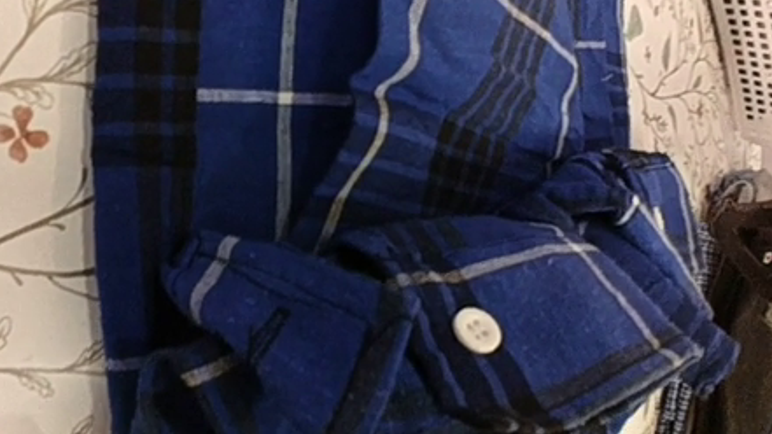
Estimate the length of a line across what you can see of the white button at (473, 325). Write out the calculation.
Actual size: about 1.3 cm
Endpoints: (458, 311), (497, 349)
Apparent size = sqrt((497 - 458)^2 + (349 - 311)^2) = 54 px
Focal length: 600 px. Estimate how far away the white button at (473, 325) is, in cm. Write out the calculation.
Distance = focal length * actual size / apparent size = 600 * 1.3 / 54 = 14.4 cm
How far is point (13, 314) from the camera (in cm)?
12.2
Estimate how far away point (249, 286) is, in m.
0.121
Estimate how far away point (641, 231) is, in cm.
18.3
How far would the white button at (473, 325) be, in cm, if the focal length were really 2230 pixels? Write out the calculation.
Distance = focal length * actual size / apparent size = 2230 * 1.3 / 54 = 53.7 cm
